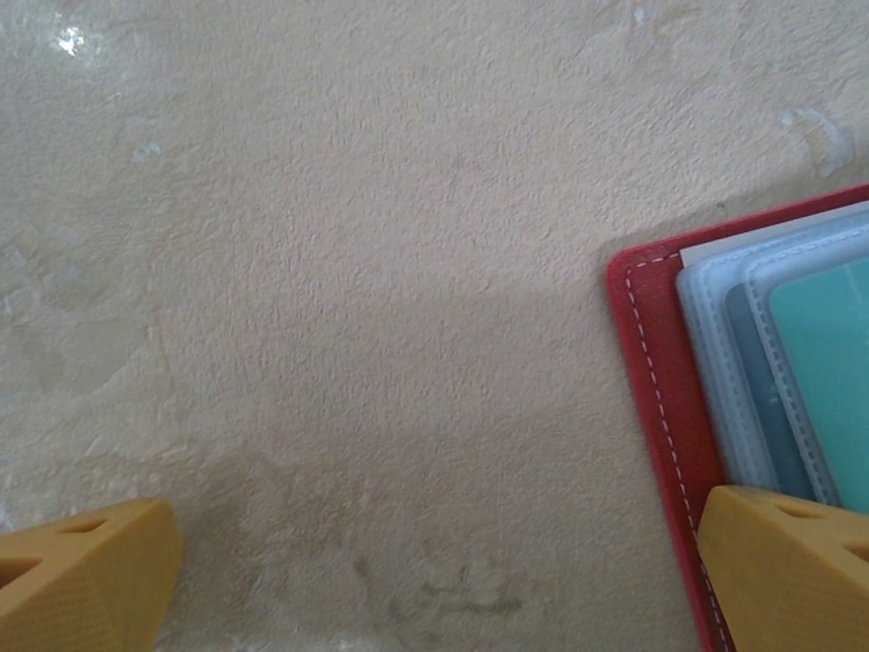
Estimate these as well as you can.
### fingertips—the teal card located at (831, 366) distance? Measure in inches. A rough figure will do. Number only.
3

